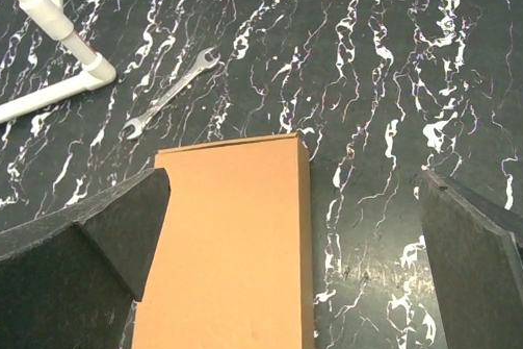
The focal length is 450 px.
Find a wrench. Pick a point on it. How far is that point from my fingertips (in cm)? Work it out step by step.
Where the fingertips would meet: pixel (289, 179), depth ≈ 14.9 cm
Wrench: pixel (207, 60), depth ≈ 68.7 cm
Ahead = object depth - fingertip depth = 68.7 - 14.9 = 53.8 cm
Right of the fingertips ≈ -15.4 cm
Down from the fingertips ≈ -11.6 cm
Total distance = √(ahead² + right² + down²) = √(53.8² + (-15.4)² + (-11.6)²) = 57.2 cm
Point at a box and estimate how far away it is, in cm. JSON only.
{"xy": [226, 307], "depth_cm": 46.0}
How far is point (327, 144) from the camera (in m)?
0.584
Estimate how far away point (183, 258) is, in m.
0.493
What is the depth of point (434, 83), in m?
0.588
